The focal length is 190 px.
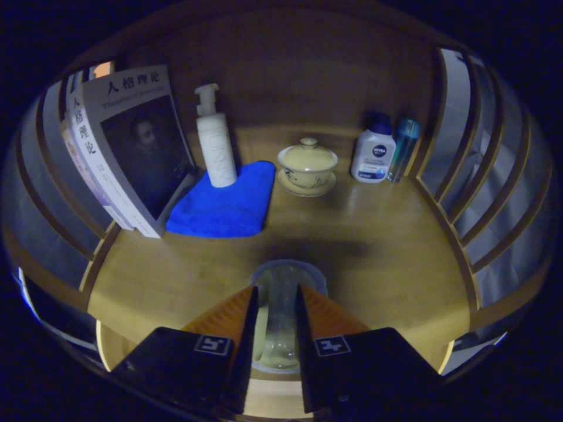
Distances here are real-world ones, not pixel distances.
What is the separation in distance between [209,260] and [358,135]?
297 millimetres

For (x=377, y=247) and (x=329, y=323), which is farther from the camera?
(x=377, y=247)

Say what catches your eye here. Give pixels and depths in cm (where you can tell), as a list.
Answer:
- white pump bottle (215, 143): 23.9 cm
- wooden countertop (370, 264): 18.7 cm
- folded blue cloth (224, 205): 24.6 cm
- slim blue bottle (403, 149): 25.0 cm
- dark cap (380, 123): 21.7 cm
- clear glass cup (277, 316)

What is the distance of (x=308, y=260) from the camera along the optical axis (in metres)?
0.197

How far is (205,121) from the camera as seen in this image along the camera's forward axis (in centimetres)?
21.3

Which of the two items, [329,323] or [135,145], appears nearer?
[329,323]

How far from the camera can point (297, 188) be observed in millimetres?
262

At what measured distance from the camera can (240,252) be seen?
207 millimetres

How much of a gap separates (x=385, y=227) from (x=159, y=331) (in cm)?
26.4

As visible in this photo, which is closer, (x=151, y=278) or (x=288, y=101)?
(x=151, y=278)

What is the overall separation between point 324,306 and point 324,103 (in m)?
0.281

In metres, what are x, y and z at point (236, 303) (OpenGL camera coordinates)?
(-0.030, -0.070, -0.108)

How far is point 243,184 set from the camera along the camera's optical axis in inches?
10.98

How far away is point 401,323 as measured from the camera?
0.126 meters

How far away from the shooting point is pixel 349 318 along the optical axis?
85 millimetres

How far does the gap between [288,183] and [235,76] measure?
0.205 metres

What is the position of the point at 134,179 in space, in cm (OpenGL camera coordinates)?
(-17.6, 4.4, -17.0)

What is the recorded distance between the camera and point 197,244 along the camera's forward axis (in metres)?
0.217
